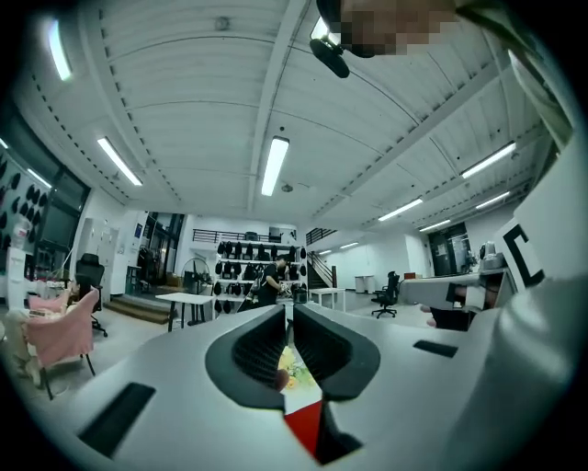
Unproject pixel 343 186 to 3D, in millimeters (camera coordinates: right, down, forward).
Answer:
(1084, -1027, 2709)

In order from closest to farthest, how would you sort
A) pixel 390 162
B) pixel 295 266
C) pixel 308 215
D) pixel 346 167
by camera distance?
pixel 390 162, pixel 346 167, pixel 295 266, pixel 308 215

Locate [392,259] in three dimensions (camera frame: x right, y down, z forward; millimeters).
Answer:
(3799, 932, 4464)

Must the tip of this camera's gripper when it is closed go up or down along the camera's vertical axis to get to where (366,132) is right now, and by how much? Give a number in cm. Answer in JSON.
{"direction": "up", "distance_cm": 144.1}

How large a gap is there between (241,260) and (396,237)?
5.247 meters

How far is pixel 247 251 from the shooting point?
2.905m

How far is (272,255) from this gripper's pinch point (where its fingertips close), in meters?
3.014

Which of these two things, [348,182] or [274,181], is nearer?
[274,181]

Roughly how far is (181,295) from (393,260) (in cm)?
616.6

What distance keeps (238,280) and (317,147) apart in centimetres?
283.6

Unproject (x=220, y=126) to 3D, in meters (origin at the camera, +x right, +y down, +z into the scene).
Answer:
(-0.916, -1.394, 1.381)

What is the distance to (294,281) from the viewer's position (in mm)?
3037

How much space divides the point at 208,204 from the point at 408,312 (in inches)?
233.99

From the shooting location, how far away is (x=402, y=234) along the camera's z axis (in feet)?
13.741

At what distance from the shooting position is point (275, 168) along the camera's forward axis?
1769 millimetres

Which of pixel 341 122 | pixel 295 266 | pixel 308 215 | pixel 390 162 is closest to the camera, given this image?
pixel 341 122

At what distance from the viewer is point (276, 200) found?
128.72 inches

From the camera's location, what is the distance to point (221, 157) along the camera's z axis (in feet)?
6.247

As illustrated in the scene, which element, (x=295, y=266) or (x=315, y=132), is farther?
(x=295, y=266)

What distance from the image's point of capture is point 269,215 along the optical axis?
3.814m

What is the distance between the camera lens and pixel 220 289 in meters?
2.462

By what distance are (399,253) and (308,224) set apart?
356.4 cm

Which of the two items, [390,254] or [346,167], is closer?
[346,167]

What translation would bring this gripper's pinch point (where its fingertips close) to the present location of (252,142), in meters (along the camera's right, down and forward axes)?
(-0.558, -1.357, 1.572)

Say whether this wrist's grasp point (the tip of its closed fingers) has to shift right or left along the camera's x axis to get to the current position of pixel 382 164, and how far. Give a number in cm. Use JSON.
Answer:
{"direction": "right", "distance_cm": 148.8}

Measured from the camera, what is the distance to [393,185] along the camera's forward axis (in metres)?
2.486

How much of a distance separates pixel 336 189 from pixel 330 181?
0.311m
